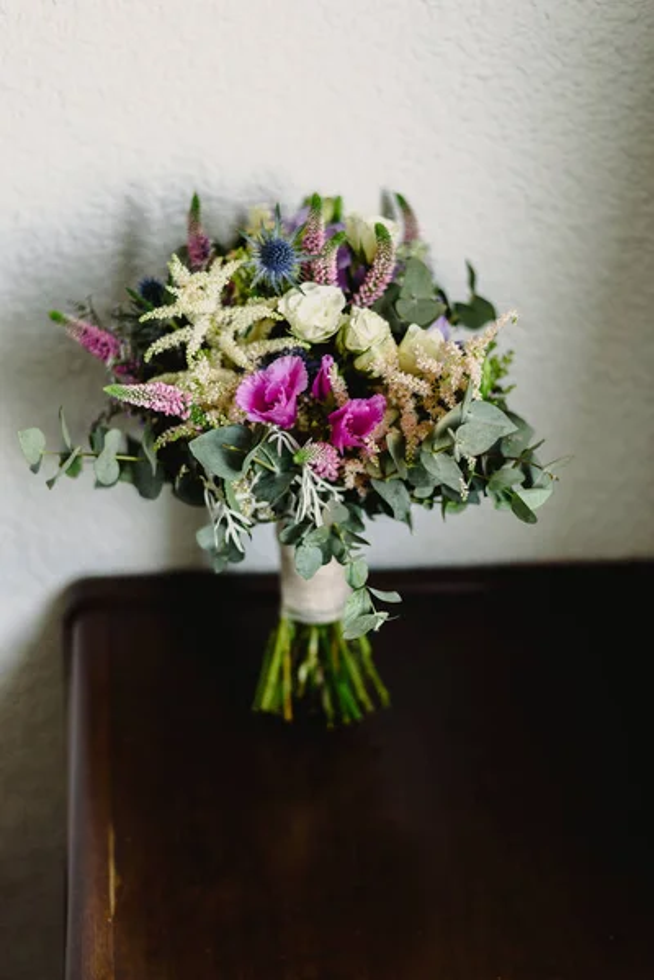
In terms of distance from the camera, does the bundled stem at (x=319, y=673) exceed the pink flower at (x=152, y=397)?
(A) Yes (B) No
(A) Yes
In terms of distance from the camera, does the blue thistle flower at (x=277, y=255) exceed the white ribbon wrap at (x=313, y=592)?
(A) Yes (B) No
(B) No
In terms of distance from the camera, does the flower bouquet at (x=304, y=415) exceed the spot at (x=445, y=244)?
(A) Yes (B) No
(B) No
